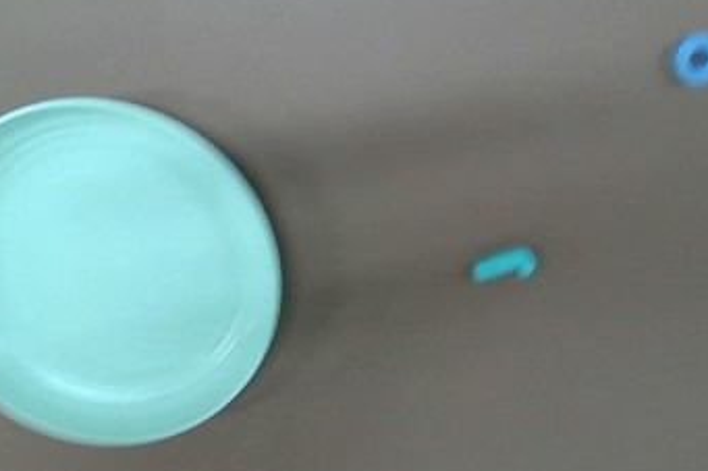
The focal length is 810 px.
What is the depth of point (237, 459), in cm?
49.7
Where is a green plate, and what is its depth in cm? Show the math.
Location: (98, 264)
Edges: (96, 100), (96, 442)
Apparent size = 442 - 100 = 342 px
Real size ≈ 19.5 cm
Depth = focal length × real size / apparent size = 810 × 19.5 / 342 = 46.2 cm
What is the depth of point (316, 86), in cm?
42.5
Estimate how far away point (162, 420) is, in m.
0.464
